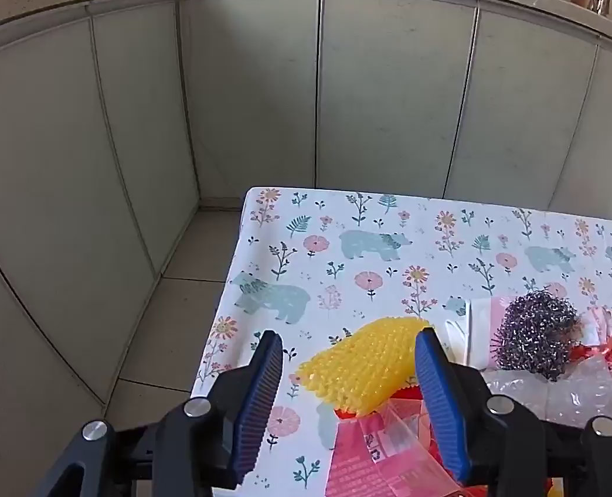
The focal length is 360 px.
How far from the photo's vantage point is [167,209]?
93.9 centimetres

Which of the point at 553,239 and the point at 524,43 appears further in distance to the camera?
the point at 524,43

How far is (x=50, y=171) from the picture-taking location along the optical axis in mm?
465

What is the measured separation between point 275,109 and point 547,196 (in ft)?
3.01

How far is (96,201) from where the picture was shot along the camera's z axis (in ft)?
1.99

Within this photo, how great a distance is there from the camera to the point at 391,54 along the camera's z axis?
80.7 centimetres

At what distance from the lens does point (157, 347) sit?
2.591 feet

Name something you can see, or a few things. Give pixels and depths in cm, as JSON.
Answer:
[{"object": "steel wool ball", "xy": [536, 336], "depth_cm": 16.9}]

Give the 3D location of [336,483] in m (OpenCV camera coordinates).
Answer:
(0.012, 0.127, 0.165)

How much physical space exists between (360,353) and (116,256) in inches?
25.89

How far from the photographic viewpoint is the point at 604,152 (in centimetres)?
85.1

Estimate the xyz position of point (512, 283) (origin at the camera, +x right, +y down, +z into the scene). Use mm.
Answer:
(182, 32, 282)

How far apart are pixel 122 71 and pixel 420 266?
0.69 m

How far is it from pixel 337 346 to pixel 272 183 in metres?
0.92

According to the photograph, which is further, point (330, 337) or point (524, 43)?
point (524, 43)

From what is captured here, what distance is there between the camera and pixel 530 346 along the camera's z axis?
168 mm

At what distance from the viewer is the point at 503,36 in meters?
0.72

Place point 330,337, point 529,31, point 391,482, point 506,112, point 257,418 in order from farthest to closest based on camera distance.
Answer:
point 506,112 → point 529,31 → point 330,337 → point 391,482 → point 257,418
